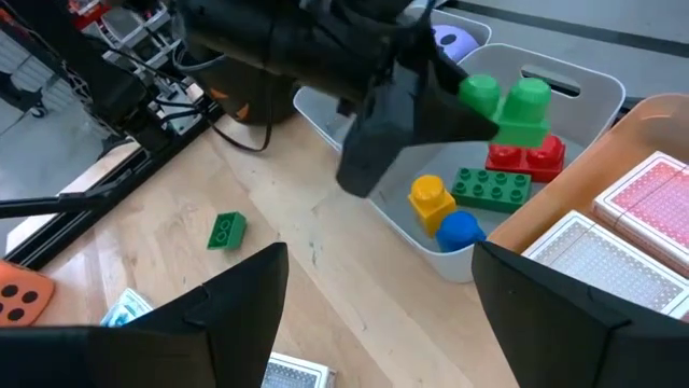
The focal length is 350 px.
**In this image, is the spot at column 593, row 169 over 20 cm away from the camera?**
Yep.

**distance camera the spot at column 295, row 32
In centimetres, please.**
19.0 cm.

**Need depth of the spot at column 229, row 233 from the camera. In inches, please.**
16.4 in.

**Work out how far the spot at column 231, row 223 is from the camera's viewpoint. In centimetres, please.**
42.4 cm.

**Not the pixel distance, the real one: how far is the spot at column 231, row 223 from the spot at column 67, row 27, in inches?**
12.2 in.

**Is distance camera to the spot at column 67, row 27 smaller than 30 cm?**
Nope.

